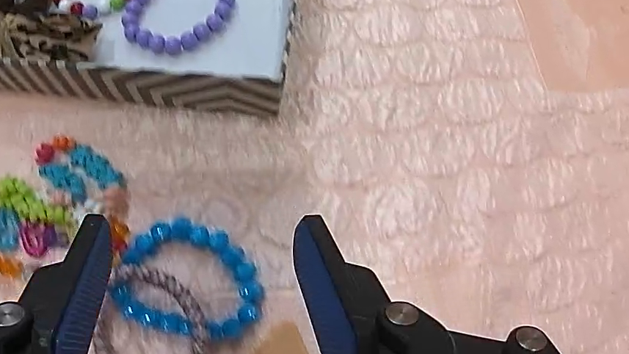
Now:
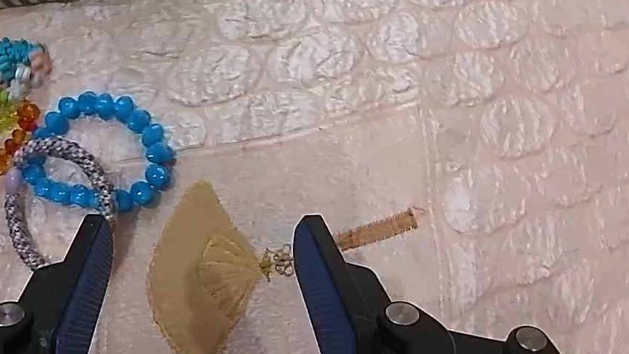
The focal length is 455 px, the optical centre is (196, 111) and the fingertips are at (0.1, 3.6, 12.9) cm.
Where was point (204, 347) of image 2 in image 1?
out of view
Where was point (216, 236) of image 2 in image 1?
out of view
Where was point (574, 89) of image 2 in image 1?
[607, 249]
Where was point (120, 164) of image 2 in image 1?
[210, 295]
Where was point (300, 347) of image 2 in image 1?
out of view
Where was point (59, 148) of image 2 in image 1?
[155, 280]
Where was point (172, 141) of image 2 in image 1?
[264, 280]
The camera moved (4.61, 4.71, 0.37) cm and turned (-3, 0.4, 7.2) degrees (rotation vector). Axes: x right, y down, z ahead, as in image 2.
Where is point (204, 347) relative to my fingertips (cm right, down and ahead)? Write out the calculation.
In image 1: out of view, so can't triangulate
Depth ≈ 15.0 cm
Right of the camera ≈ 0.3 cm
Down from the camera ≈ 8.6 cm
From the fingertips = (right, down, depth) - fingertips = (0.3, 8.6, 15.0) - (0.1, 3.6, 12.9) = (0.2, 5.0, 2.1) cm
Would the fingertips close on that exact spot? no
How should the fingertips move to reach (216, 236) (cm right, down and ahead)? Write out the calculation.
In image 1: out of view, so can't triangulate
Depth ≈ 16.7 cm
Right of the camera = (x - centre x) · depth / focal length = (216 - 196) · 16.7 / 455 = 0.7 cm
Down from the camera = (y - centre y) · depth / focal length = (236 - 111) · 16.7 / 455 = 4.6 cm
From the fingertips = (right, down, depth) - fingertips = (0.7, 4.6, 16.7) - (0.1, 3.6, 12.9) = (0.6, 1.0, 3.8) cm
Would the fingertips close on that exact spot? no
